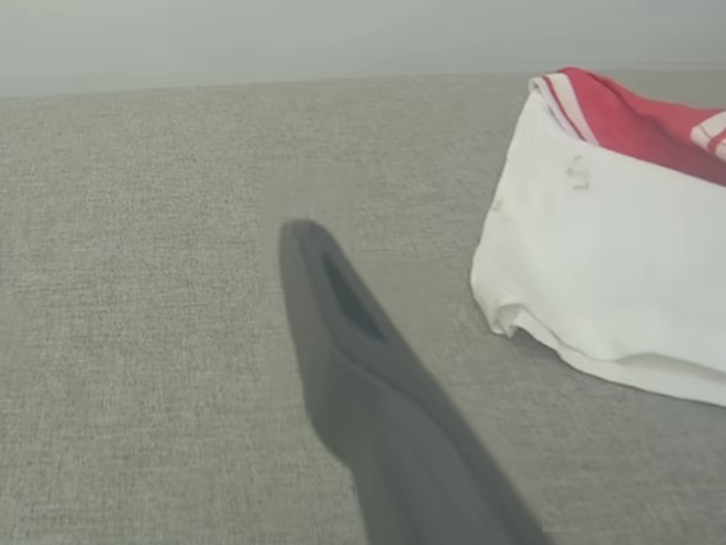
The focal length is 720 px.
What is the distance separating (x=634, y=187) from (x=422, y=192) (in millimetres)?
81

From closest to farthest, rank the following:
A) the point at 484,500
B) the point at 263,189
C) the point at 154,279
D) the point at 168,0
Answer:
the point at 484,500
the point at 154,279
the point at 263,189
the point at 168,0

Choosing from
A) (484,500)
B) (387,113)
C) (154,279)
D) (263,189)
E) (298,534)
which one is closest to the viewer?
(484,500)

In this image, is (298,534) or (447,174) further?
(447,174)

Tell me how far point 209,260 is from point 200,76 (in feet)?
1.14

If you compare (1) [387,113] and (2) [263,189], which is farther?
(1) [387,113]

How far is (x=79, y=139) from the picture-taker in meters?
0.35

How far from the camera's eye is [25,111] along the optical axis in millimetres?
380

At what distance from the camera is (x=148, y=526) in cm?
19.3

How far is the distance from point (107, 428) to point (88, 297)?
60 millimetres

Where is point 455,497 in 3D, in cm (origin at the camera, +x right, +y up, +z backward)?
(0.8, -2.0, -7.0)

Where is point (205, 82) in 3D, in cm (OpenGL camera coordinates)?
(-12.7, 15.9, -58.0)

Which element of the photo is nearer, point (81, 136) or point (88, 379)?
point (88, 379)

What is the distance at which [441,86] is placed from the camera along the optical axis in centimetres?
44.0

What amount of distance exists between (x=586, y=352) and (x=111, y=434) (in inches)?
6.03

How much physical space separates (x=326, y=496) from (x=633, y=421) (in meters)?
0.10

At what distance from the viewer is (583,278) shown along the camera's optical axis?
27.3cm

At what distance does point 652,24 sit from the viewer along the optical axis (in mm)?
650

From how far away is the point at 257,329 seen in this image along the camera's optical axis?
250 mm

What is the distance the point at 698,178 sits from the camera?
28.5 centimetres

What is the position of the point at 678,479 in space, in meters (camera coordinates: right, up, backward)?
(0.084, -0.056, -0.231)

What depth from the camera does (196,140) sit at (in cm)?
35.5

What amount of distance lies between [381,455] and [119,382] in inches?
6.66
